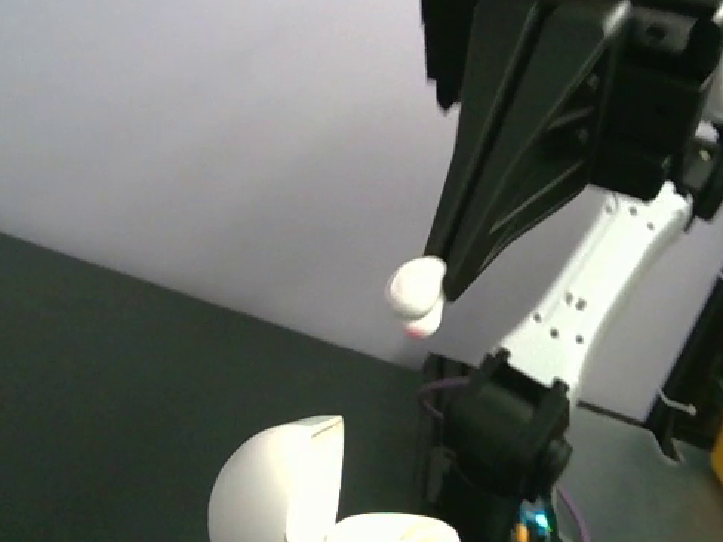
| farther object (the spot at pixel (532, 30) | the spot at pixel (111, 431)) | spot at pixel (111, 431) |
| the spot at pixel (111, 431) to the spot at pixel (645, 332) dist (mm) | 592 |
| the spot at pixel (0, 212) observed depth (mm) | 822 |
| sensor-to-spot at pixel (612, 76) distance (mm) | 203 |
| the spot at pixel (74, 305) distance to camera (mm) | 672 |
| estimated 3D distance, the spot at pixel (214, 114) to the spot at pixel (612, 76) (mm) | 611 |
